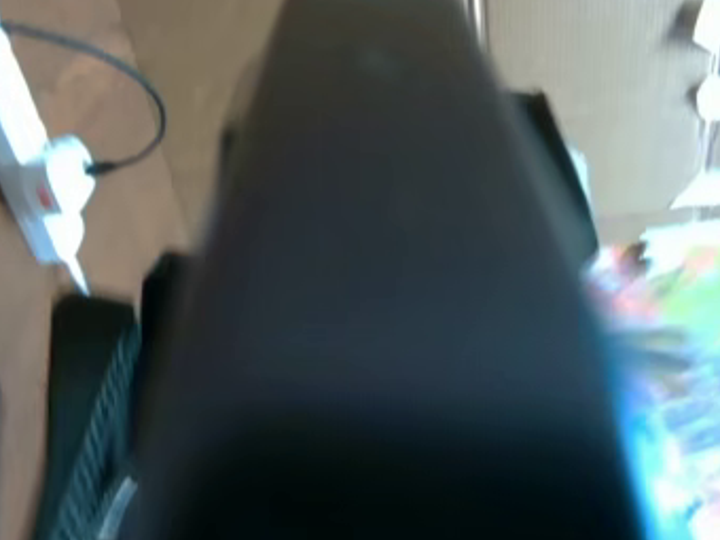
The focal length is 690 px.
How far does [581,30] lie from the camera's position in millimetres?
858

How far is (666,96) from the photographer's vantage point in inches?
36.12

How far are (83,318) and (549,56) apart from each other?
2.698ft

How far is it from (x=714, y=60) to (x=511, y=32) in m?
0.268

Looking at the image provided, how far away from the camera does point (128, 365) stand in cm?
17.0

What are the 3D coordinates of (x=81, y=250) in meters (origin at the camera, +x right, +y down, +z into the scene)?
(-0.266, -0.018, 0.638)

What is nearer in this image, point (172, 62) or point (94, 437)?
point (94, 437)

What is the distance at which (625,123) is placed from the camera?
936 millimetres

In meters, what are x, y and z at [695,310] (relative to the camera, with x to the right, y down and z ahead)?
(0.531, 0.062, 1.137)

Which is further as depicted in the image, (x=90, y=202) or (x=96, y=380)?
(x=90, y=202)

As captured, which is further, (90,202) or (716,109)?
(716,109)

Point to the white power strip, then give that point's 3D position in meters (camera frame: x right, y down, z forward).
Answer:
(11, 126), at (-0.259, -0.107, 0.487)

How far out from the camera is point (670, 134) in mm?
951

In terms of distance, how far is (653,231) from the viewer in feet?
3.425

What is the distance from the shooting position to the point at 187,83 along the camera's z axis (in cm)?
87.8

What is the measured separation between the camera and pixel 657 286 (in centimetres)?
110.4

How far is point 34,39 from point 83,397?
21.46 inches

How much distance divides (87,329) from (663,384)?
1.228 m
